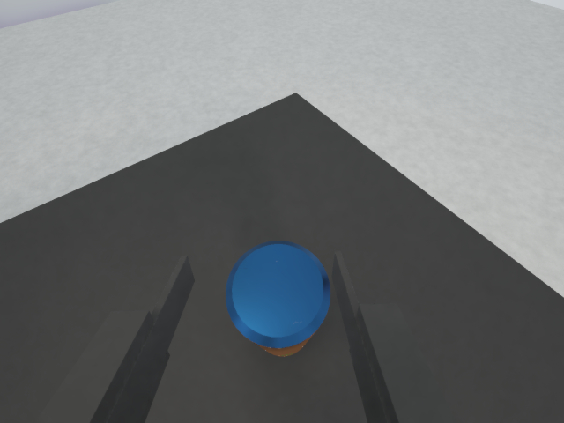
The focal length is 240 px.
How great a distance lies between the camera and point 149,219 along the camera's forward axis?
0.298 metres

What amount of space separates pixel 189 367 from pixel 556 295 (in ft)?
1.186

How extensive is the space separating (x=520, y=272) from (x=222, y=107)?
1.978 meters

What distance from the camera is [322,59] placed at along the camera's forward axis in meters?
2.244

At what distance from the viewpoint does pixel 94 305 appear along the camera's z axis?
0.805 feet

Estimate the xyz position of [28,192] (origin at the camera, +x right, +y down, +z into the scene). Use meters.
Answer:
(-1.540, -0.115, 1.470)

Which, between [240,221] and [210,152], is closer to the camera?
[240,221]

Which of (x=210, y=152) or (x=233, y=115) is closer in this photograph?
(x=210, y=152)

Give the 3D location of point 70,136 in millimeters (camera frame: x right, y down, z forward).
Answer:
(-1519, -542, 1740)

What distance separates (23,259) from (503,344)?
50.2 cm

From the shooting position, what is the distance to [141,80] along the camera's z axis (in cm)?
211.5

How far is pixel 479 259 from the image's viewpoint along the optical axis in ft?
0.861

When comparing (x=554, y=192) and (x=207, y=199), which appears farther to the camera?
(x=554, y=192)

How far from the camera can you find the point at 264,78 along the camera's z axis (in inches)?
82.23

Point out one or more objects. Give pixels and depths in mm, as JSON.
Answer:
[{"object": "can", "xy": [278, 296], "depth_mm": 116}]

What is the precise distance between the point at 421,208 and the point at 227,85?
2.134 meters

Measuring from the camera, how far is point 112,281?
0.258 meters

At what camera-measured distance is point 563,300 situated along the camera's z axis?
0.239 m
